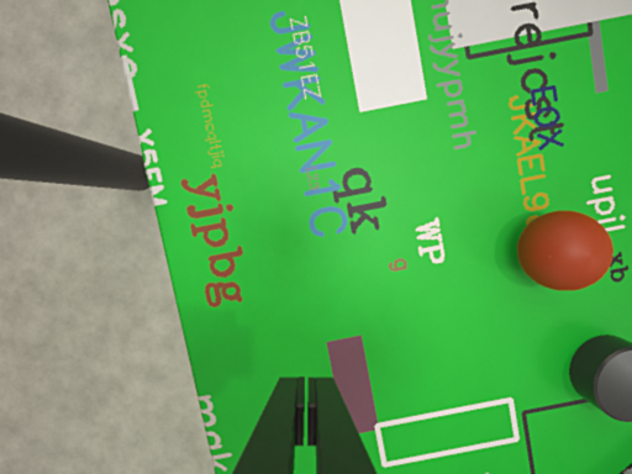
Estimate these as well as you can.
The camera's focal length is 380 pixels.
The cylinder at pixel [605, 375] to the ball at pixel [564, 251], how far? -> Roughly 8.2 cm.
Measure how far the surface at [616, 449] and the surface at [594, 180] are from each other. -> Somewhere around 16.6 cm.
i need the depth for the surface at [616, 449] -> Around 23.6 cm.
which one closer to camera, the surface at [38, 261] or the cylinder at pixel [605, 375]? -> The cylinder at pixel [605, 375] sits closer.
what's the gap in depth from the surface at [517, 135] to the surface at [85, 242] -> Around 75.2 cm deeper.
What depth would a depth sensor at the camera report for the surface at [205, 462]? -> 102.2 cm or so.
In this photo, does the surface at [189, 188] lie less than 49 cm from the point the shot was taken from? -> Yes
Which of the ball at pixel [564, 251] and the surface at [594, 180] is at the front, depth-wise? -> Going with the ball at pixel [564, 251].
